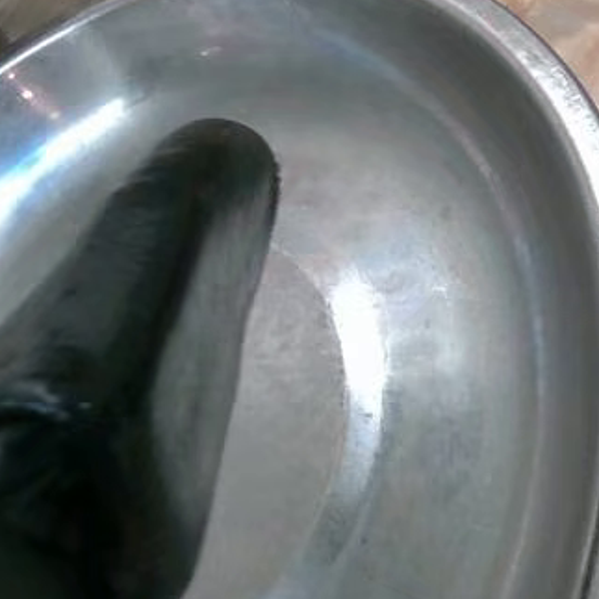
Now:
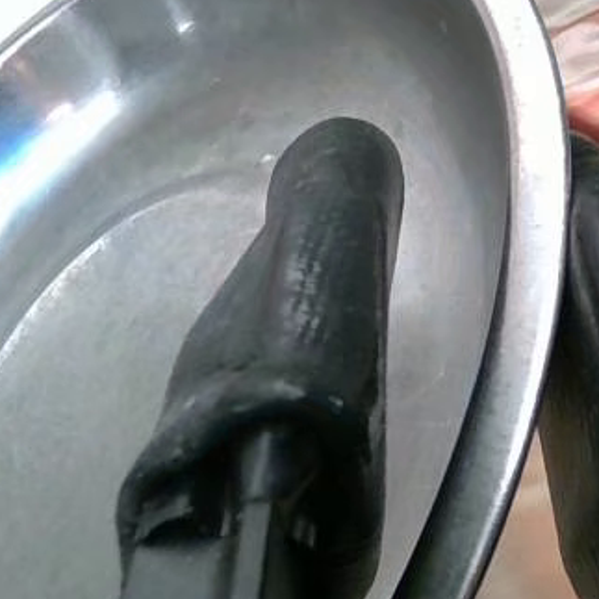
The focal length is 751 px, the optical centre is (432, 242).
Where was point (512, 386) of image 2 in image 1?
moved
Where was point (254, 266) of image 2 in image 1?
moved
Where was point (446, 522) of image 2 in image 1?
on the gripper
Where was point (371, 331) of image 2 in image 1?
on the gripper
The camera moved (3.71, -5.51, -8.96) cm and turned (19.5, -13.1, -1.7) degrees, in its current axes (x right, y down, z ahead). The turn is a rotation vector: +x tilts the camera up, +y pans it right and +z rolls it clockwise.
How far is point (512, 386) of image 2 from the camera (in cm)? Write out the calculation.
In image 1: it moved, so can't triangulate
Depth ≈ 6.5 cm
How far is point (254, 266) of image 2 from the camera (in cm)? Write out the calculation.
In image 1: it moved, so can't triangulate
Depth ≈ 6.7 cm
